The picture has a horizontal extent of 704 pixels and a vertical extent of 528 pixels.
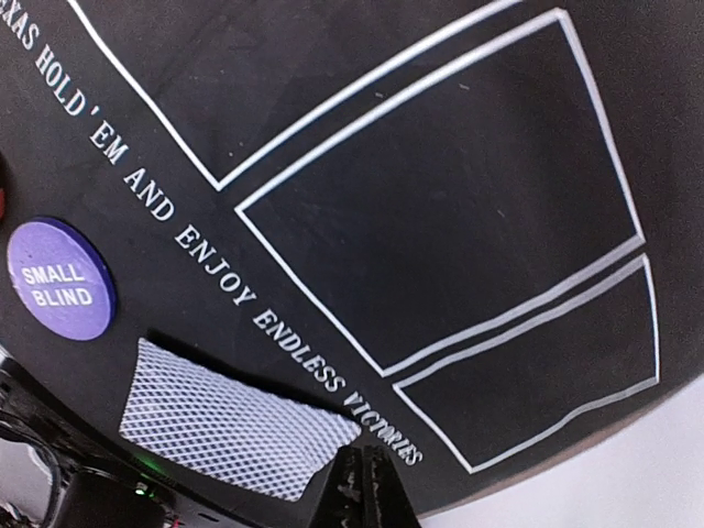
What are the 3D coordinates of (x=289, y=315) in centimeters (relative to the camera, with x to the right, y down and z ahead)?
(-2.0, 1.6, 10.8)

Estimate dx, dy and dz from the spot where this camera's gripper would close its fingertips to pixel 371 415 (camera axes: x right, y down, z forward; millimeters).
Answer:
(4, 3, 41)

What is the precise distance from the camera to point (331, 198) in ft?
0.298

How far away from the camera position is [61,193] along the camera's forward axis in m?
0.085

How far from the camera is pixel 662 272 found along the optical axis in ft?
0.344

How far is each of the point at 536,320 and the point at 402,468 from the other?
0.093 metres

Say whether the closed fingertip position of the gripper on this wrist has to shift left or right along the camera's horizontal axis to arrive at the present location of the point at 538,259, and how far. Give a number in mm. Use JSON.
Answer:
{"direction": "right", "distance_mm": 51}

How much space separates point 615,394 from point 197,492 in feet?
0.703

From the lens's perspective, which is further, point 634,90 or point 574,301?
point 574,301

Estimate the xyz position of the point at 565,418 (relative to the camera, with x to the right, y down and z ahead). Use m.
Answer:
(0.095, 0.072, 0.142)

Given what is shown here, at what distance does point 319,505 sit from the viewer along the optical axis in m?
0.063

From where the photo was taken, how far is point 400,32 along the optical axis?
0.071 meters

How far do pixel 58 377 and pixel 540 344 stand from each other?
194mm

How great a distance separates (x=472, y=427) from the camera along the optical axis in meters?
0.139

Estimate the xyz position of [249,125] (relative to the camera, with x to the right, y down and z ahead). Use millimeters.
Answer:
(-25, -31, 81)

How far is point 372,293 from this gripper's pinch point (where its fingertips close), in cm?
4.8

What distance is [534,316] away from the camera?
0.365 ft

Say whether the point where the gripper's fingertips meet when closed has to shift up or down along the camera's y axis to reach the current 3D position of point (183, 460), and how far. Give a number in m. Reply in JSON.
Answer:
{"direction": "down", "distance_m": 0.025}

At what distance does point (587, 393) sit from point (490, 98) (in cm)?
13.1

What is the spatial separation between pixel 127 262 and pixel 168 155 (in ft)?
0.122

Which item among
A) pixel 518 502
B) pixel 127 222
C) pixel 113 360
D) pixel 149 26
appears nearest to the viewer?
pixel 149 26

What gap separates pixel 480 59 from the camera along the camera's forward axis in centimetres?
7.4

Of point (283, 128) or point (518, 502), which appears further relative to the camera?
point (518, 502)

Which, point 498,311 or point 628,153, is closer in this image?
point 628,153

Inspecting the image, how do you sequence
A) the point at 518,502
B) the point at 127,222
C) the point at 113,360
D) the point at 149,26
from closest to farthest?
the point at 149,26, the point at 127,222, the point at 113,360, the point at 518,502

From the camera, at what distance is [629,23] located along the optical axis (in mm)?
65

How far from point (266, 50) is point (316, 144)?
0.082ft
